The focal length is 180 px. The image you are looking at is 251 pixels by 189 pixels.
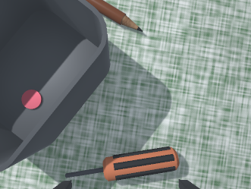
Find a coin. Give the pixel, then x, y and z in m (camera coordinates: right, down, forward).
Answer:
[31, 98], at (-0.093, 0.005, 0.174)

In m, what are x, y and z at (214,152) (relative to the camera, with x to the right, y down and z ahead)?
(0.093, 0.060, 0.185)

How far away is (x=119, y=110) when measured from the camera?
0.600ft

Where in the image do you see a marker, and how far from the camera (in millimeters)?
[102, 6], 179 millimeters

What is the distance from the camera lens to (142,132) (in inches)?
7.18

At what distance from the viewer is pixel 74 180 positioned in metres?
0.174

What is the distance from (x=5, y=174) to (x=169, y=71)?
0.196m

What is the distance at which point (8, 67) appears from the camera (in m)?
0.177

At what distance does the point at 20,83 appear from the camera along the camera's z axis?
17.6 centimetres

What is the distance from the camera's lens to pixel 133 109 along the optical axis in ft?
0.603

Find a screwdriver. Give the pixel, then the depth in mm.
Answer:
(135,164), 157 mm

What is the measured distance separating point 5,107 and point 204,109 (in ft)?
0.665

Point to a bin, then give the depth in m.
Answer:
[6,57], 0.178 m

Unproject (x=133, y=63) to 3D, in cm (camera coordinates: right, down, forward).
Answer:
(0.9, -3.2, 18.8)

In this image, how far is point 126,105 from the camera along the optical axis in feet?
0.603

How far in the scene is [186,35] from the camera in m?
0.194
